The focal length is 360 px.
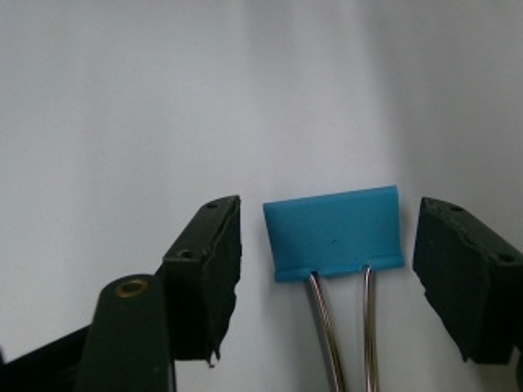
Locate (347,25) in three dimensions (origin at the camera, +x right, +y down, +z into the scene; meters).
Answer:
(0.037, -0.073, 0.148)

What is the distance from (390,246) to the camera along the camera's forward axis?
0.113 meters

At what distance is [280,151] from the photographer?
5.33 inches

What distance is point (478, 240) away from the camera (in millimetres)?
70

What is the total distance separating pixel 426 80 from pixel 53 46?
165mm

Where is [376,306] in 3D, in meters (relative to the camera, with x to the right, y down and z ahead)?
(0.037, 0.036, 0.112)

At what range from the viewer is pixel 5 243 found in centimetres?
14.2

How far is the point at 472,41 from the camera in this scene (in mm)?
136

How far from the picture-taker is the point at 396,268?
0.114 metres

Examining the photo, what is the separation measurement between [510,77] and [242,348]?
0.140m

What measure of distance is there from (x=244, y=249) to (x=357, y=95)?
7.4 cm

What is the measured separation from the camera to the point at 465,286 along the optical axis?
0.071 metres

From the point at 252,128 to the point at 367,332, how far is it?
85 mm

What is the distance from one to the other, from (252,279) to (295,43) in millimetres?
99

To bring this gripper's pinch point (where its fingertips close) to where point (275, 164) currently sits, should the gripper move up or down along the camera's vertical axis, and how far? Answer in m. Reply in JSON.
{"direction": "up", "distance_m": 0.021}

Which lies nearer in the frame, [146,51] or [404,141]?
[404,141]

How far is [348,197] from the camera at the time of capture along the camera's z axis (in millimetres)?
113

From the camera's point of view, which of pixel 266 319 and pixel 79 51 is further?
pixel 79 51

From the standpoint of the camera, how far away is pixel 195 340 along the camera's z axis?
7.2 cm

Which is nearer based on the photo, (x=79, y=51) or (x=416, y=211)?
(x=416, y=211)

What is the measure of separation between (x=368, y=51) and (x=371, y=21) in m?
0.015

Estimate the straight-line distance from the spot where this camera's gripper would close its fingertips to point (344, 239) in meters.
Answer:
0.010

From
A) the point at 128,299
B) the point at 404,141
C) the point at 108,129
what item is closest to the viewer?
the point at 128,299

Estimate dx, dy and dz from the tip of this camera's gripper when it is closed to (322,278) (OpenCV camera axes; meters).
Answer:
(0.001, 0.019, 0.006)

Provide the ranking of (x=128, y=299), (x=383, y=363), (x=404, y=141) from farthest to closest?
(x=404, y=141)
(x=383, y=363)
(x=128, y=299)

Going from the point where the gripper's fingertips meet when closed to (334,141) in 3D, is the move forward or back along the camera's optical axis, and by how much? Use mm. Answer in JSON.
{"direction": "forward", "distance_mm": 22}

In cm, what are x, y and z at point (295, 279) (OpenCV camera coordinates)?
(1.1, 2.8, 11.8)
